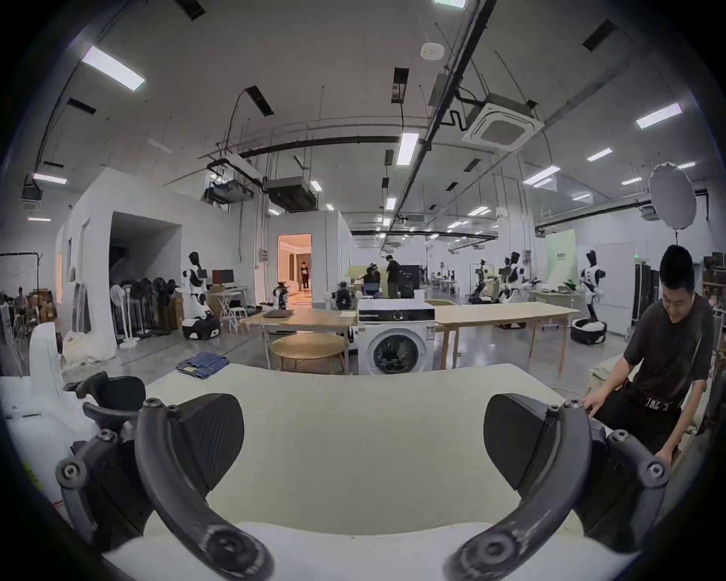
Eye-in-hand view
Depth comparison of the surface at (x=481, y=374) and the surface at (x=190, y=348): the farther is the surface at (x=190, y=348).
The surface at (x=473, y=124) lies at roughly 7.3 feet from the camera.
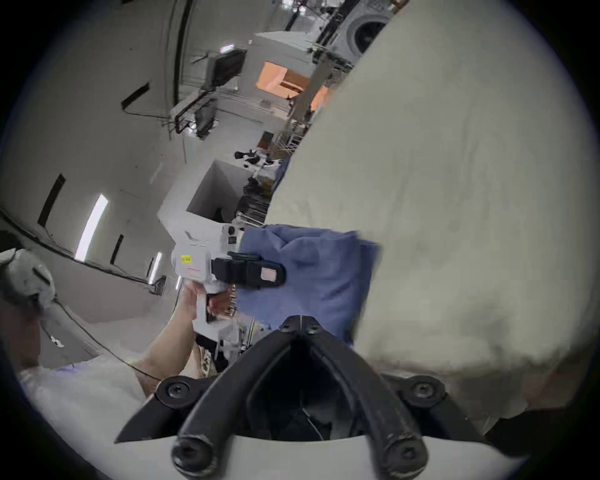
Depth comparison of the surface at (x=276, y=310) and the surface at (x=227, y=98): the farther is the surface at (x=227, y=98).
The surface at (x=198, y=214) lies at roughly 16.4 feet from the camera.
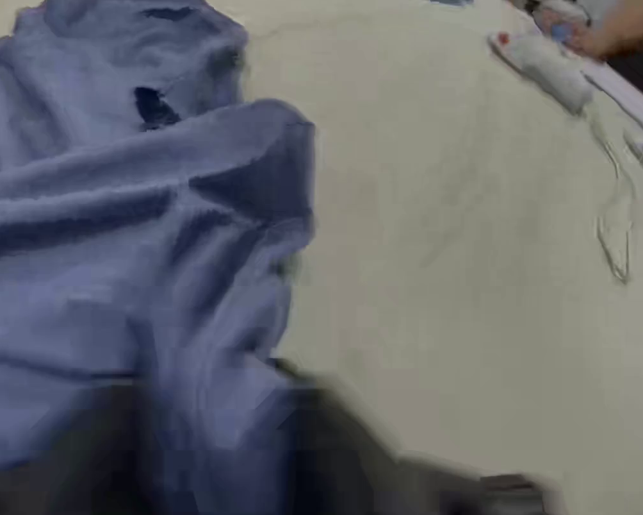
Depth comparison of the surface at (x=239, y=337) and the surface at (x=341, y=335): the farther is the surface at (x=341, y=335).
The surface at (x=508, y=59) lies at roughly 1.0 feet from the camera.
